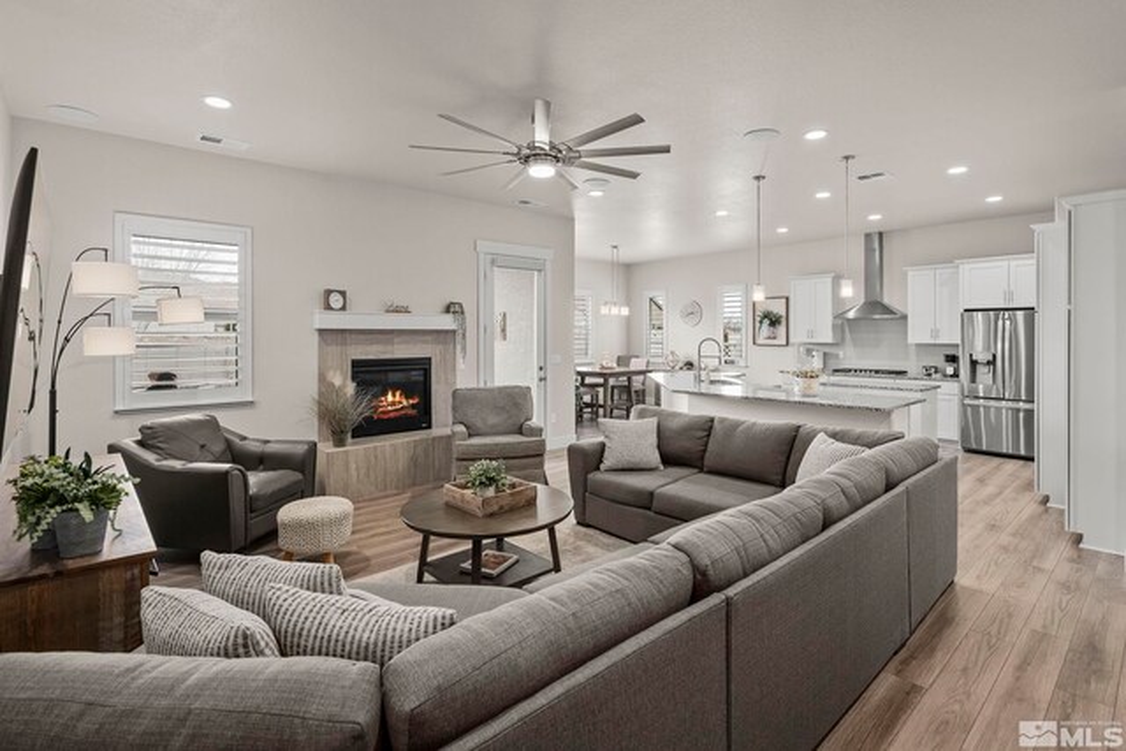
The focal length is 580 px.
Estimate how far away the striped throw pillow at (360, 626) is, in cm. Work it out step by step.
Opposite edges: (264, 602), (456, 623)
Actual span ≈ 39.3 cm
Apparent span = sqrt((456 - 264)^2 + (623 - 602)^2) = 193 px
Depth = focal length * actual span / apparent span = 580 * 39.3 / 193 = 118.1 cm
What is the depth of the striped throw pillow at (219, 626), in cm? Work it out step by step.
Opposite edges: (141, 628), (273, 633)
Actual span ≈ 26.3 cm
Apparent span = sqrt((273 - 141)^2 + (633 - 628)^2) = 132 px
Depth = focal length * actual span / apparent span = 580 * 26.3 / 132 = 115.6 cm
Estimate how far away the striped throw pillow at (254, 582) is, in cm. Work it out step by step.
Opposite edges: (200, 575), (345, 588)
Actual span ≈ 35.0 cm
Apparent span = sqrt((345 - 200)^2 + (588 - 575)^2) = 146 px
Depth = focal length * actual span / apparent span = 580 * 35.0 / 146 = 139.0 cm
